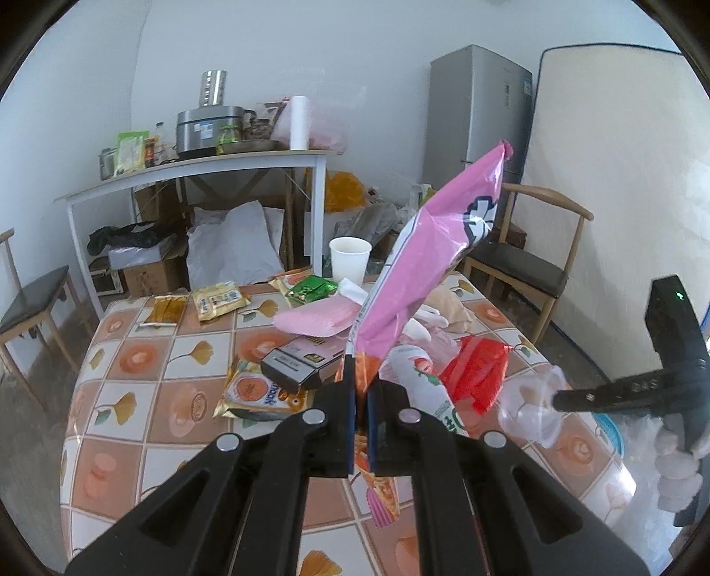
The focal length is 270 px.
(1) Give a pixel on a pink snack bag, and its distance along the optical axis in centimetres.
Solution: (426,270), 9.2 cm
(2) How far apart are the paper cup at pixel (349,262) and the surface at (517,100) in real space, point to point?
Solution: 187.0 cm.
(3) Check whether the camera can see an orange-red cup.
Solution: No.
(4) What distance separates the tiled table at pixel (133,399) from the surface at (283,444)?
Solution: 30.7 cm.
